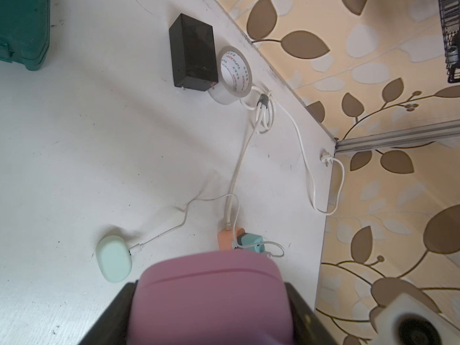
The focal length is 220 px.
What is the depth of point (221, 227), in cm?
44.1
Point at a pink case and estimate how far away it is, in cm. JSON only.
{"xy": [210, 314], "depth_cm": 6.8}
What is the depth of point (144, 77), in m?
0.37
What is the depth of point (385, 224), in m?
0.65
